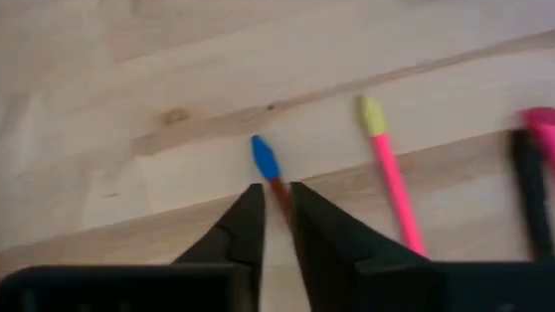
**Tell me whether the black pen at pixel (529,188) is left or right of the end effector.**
The answer is right.

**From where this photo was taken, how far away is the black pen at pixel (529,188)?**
The depth is 17.5 centimetres.

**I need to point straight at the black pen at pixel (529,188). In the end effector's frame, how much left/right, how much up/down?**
It's 14.7 centimetres to the right and 3.1 centimetres down.

